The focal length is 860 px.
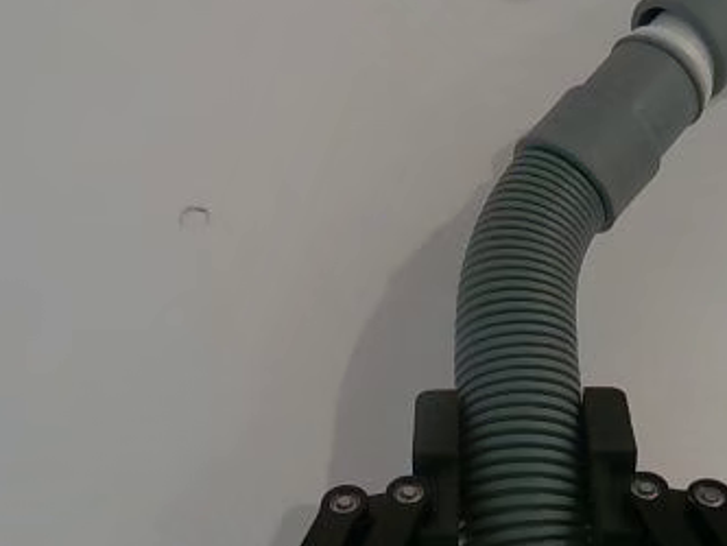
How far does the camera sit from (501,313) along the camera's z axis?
0.16 m

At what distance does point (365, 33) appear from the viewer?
0.26 metres

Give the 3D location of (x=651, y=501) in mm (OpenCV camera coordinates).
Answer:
(48, 38, 138)

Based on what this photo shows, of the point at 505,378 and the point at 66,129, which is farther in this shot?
the point at 66,129

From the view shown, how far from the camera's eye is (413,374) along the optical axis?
0.20 meters

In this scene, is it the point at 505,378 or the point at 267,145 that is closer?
the point at 505,378

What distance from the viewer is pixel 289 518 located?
0.19m

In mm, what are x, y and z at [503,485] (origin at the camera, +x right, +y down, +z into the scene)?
(25, 38, 149)

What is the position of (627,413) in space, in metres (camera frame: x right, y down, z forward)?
(0.049, 0.026, 0.152)

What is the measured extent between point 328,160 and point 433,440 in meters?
0.11

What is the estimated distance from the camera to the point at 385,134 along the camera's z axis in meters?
0.24

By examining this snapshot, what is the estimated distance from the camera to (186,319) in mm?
221

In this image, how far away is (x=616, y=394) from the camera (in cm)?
15.7

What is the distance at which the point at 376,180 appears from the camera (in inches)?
9.15

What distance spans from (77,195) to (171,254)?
0.03 meters

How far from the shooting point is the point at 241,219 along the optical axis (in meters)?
0.23

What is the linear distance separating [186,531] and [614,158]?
0.12 meters

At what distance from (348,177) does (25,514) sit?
0.11 meters

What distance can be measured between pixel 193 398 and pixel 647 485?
11.2cm

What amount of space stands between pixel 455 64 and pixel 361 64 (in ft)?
0.09

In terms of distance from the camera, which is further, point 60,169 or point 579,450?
point 60,169
